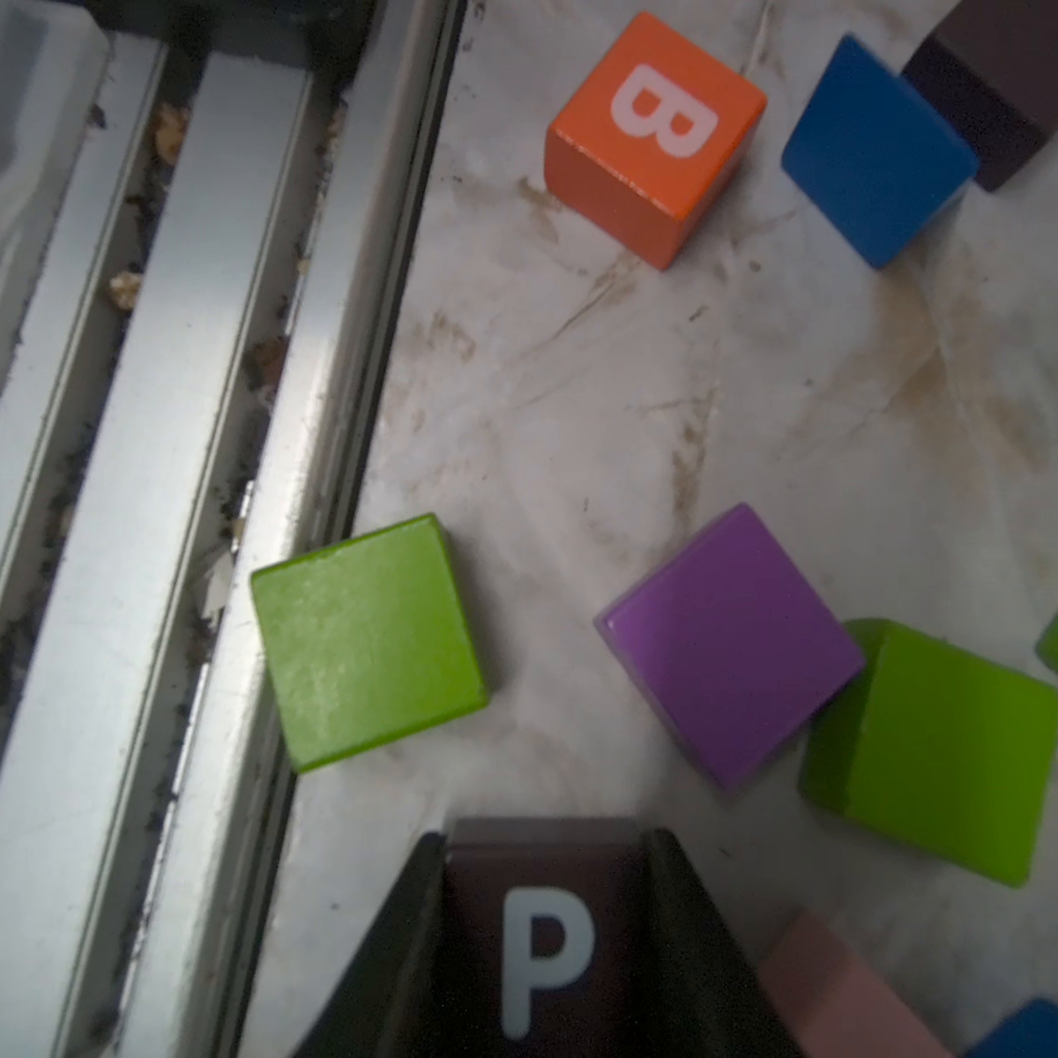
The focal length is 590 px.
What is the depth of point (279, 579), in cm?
9.0
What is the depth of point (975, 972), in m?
0.099
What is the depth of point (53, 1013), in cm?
9.4
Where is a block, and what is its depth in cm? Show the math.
Location: (933, 740)
Endpoints: (901, 839), (975, 655)
Apparent size = √((975 - 901)² + (839 - 655)²) = 198 px
Physical size ≈ 2.9 cm
Depth = focal length × physical size / apparent size = 590 × 2.9 / 198 = 8.6 cm
